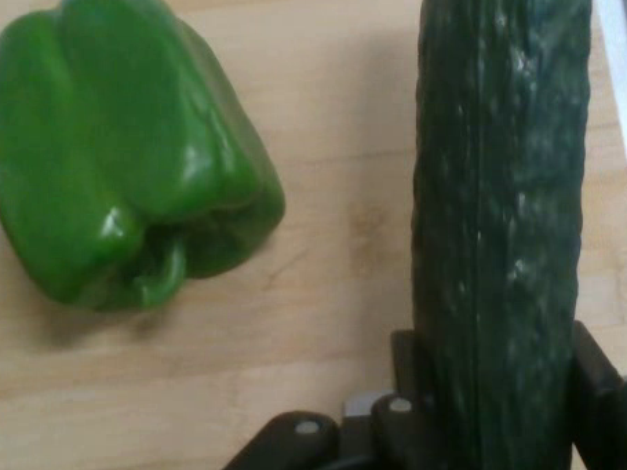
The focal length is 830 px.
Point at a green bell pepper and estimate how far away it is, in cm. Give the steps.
Location: (131, 174)
Opposite edges: (38, 11), (182, 278)
Size in pixels = √((182 − 38)² + (278 − 11)²) = 303 px
Actual size ≈ 8.1 cm
Depth = focal length × actual size ÷ size in pixels = 830 × 8.1 ÷ 303 = 22.2 cm
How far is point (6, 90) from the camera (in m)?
0.22
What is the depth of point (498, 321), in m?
0.15
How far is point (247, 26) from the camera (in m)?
0.28
